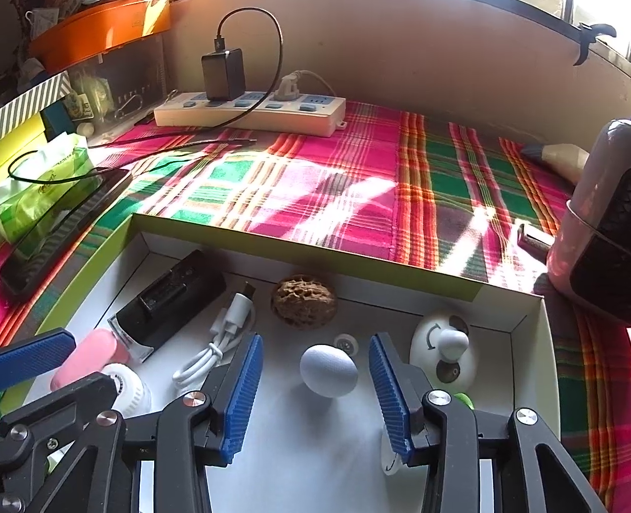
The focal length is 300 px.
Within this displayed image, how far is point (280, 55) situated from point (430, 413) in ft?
1.194

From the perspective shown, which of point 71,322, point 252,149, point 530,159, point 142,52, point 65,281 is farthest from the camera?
point 142,52

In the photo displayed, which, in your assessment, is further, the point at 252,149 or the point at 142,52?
the point at 142,52

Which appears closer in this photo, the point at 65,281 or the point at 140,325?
the point at 140,325

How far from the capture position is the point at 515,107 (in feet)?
1.109

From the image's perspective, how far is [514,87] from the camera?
1.049 ft

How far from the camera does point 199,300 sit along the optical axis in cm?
14.9

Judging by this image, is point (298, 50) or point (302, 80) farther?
point (298, 50)

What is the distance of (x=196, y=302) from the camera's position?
14.8 centimetres

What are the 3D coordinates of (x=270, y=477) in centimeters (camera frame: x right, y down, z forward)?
(-1.9, 9.1, 10.1)

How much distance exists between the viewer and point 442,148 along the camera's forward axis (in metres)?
0.307

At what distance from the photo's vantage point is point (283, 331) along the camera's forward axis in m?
0.149

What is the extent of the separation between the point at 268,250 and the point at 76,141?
28.6cm

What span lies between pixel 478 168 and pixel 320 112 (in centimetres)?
17.6

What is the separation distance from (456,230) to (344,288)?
0.111 m

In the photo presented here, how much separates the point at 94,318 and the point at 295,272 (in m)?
0.123

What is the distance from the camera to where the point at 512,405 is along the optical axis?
11.6cm

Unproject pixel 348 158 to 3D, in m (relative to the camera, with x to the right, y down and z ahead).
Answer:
(0.030, -0.091, 0.273)

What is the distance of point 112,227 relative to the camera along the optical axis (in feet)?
0.676

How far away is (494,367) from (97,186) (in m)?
0.387

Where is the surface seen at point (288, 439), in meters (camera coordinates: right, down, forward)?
(-0.011, 0.078, 0.113)

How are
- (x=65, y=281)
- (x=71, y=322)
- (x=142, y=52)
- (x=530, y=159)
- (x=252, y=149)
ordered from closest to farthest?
(x=71, y=322) < (x=65, y=281) < (x=252, y=149) < (x=530, y=159) < (x=142, y=52)

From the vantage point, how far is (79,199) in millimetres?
249
